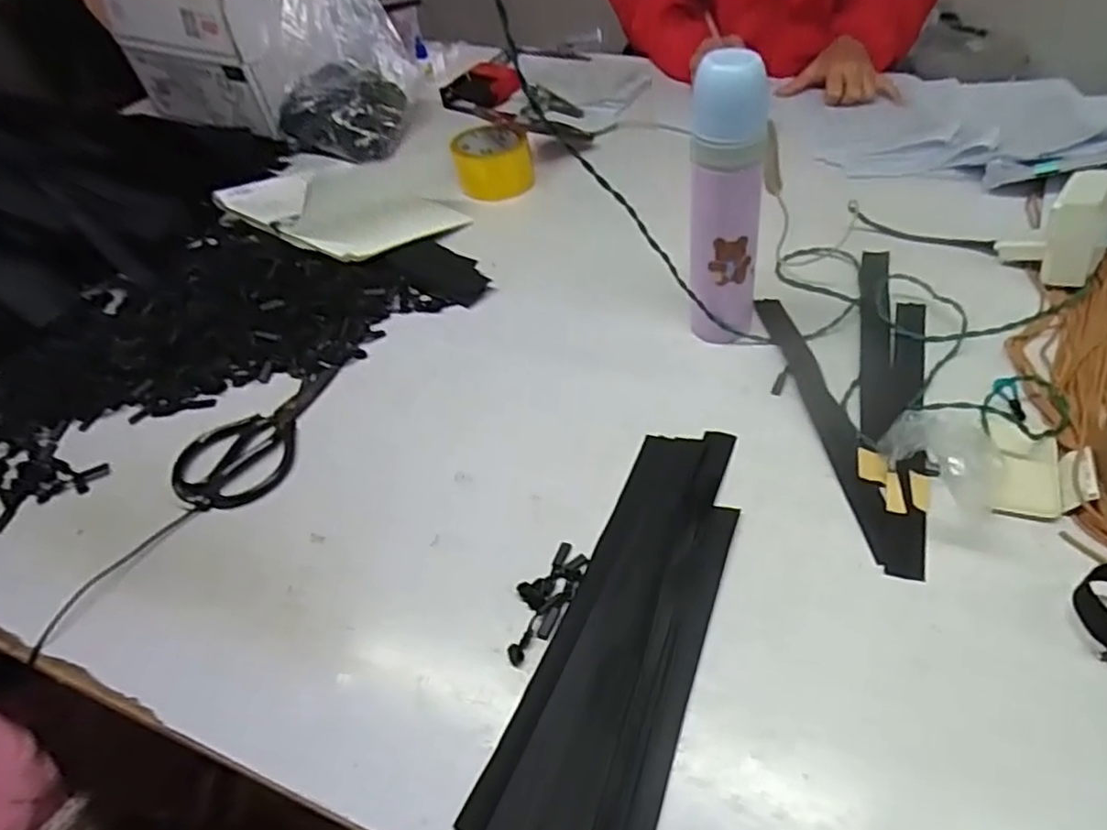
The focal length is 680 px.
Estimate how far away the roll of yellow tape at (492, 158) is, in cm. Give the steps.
Edge pixels: (452, 162), (533, 162)
Physical span ≈ 11.1 cm
Span in pixels = 533 - 452 = 81 px
Depth = focal length · physical span / span in pixels = 680 · 11.1 / 81 = 93.2 cm
